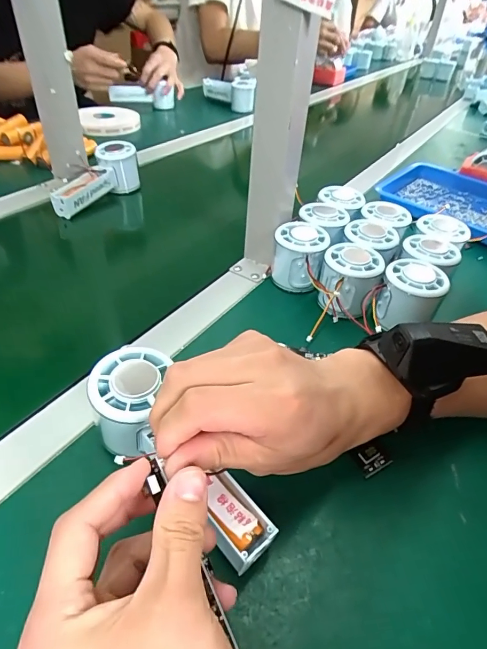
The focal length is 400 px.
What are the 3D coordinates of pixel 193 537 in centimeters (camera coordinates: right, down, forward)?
(-2.2, 9.1, 17.3)

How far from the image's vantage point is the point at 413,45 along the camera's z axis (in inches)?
76.25

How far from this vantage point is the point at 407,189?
66.1cm

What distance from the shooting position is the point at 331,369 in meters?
0.26

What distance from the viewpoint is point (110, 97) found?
914 millimetres

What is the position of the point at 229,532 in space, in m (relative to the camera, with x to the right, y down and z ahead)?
(-0.007, 0.115, 0.222)

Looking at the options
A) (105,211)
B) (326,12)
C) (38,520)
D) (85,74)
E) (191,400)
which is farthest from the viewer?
(85,74)

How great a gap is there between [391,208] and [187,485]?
0.41 metres

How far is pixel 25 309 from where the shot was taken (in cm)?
87.3

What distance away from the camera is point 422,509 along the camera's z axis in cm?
27.0

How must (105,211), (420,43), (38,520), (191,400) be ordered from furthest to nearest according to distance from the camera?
1. (420,43)
2. (105,211)
3. (38,520)
4. (191,400)

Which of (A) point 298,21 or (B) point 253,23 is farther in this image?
(B) point 253,23

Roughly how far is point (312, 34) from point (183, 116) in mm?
700

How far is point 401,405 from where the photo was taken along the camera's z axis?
255 millimetres

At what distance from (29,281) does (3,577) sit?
0.74 m

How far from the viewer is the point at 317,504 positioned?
10.46 inches

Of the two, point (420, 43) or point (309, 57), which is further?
point (420, 43)

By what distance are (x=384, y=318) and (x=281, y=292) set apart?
4.40 inches

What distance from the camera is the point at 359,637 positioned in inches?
8.50

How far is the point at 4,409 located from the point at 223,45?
128.8 cm

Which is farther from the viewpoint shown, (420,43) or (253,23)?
(420,43)

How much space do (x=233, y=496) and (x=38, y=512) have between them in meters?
0.13

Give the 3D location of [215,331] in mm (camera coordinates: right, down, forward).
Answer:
(-26, 7, 387)
